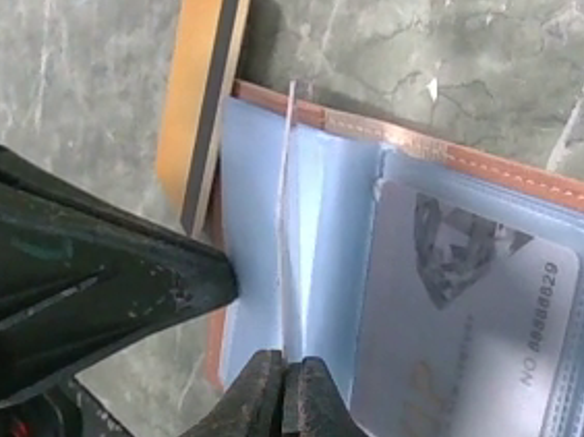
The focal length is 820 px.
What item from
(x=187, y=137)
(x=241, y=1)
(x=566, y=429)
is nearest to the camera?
(x=566, y=429)

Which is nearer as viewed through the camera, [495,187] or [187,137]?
[495,187]

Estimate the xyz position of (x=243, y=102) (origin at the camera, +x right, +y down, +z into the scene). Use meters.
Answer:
(-0.014, -0.033, 0.234)

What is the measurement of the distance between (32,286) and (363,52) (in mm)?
112

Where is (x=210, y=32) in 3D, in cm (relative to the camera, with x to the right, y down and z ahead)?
(-2.5, -5.7, 25.6)

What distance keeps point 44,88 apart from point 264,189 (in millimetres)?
218

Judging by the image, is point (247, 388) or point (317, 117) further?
point (317, 117)

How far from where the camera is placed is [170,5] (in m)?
0.285

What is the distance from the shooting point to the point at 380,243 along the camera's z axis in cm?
18.6

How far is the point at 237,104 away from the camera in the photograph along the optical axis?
0.233 m

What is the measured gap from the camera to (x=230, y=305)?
255 mm

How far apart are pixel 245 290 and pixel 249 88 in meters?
0.060

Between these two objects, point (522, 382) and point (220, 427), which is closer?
point (220, 427)

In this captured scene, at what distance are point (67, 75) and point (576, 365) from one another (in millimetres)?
291

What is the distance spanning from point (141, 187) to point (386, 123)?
149mm

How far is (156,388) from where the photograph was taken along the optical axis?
0.327m

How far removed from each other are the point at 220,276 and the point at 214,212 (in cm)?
3.3

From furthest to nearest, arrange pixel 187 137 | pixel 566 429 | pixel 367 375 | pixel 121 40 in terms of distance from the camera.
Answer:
pixel 121 40
pixel 187 137
pixel 367 375
pixel 566 429

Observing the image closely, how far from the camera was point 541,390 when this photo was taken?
0.150 metres

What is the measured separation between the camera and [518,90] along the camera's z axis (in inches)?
6.45

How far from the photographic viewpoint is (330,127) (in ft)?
0.681

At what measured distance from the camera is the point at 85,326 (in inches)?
9.38

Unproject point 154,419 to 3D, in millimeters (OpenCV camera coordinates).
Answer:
(-56, 83, 332)
